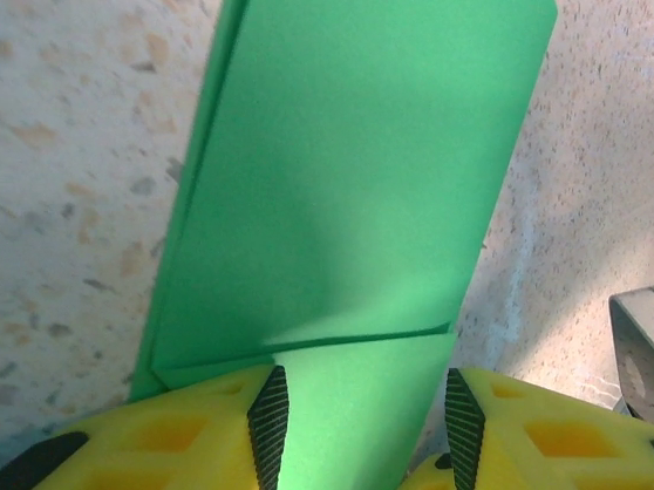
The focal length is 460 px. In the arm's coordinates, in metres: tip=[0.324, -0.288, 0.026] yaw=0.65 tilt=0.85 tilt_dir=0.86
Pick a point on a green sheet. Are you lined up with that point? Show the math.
Green sheet: at (374, 62)
Where the gripper would land, going straight down: (315, 357)
Gap right in the picture ≈ 0.018 m
Gap up in the picture ≈ 0.064 m
Picture right, in the arm's axes = (cos(yaw), sin(yaw)) = (cos(0.65), sin(0.65)) = (0.796, 0.605)
Picture up, in the arm's axes = (-sin(yaw), cos(yaw)) = (-0.605, 0.796)
Move = gap right × picture right + gap up × picture up = 0.018 × (0.796, 0.605) + 0.064 × (-0.605, 0.796) = (-0.024, 0.062) m
Goal = tip + move = (0.324, -0.288) + (-0.024, 0.062) = (0.300, -0.226) m
Length of the move = √((-0.024)² + 0.062²) = 0.066 m
Lined up (within 0.02 m)? 0.066 ≥ 0.02, so no
